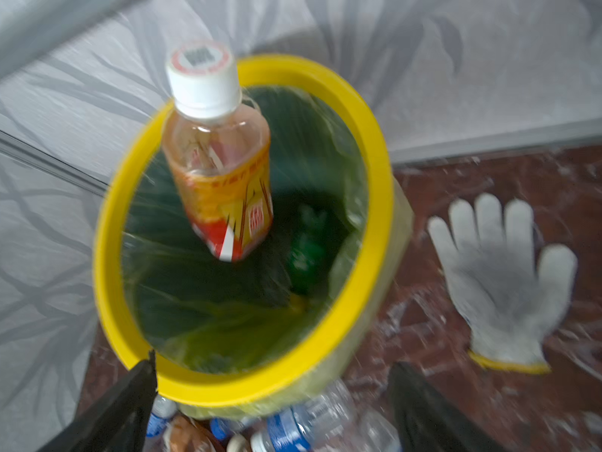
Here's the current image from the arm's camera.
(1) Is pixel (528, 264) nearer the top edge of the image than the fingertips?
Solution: yes
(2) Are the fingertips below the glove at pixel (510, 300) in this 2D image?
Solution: yes
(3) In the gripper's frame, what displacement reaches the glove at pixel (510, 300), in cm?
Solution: 32.2 cm right / 14.4 cm down / 19.5 cm forward
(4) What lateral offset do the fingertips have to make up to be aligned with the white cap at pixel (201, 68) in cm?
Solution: 3.9 cm left
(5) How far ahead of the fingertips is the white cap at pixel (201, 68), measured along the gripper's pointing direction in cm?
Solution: 11.8 cm
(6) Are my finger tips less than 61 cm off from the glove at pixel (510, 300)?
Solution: yes
